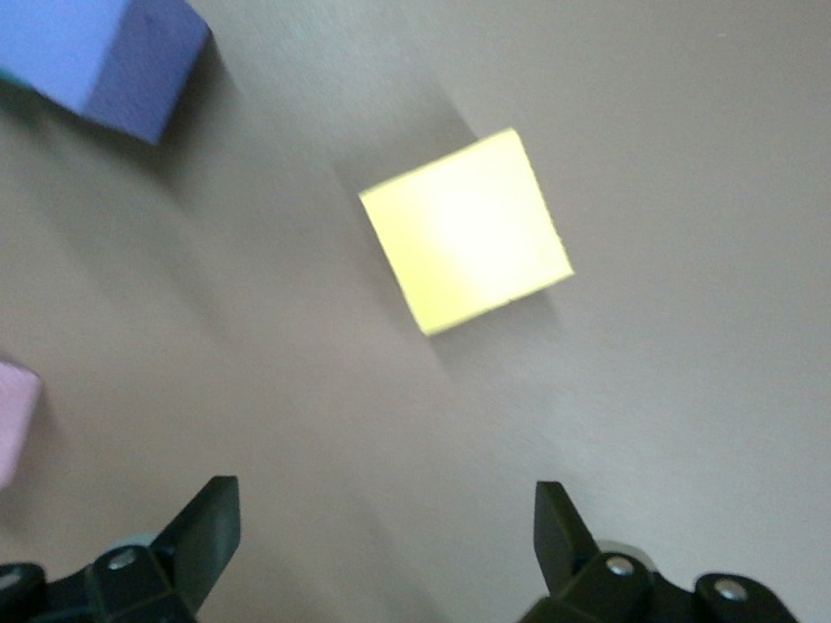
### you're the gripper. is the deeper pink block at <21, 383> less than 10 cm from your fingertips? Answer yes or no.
no

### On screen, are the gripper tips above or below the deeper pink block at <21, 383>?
below

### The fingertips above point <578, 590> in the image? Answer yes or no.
yes

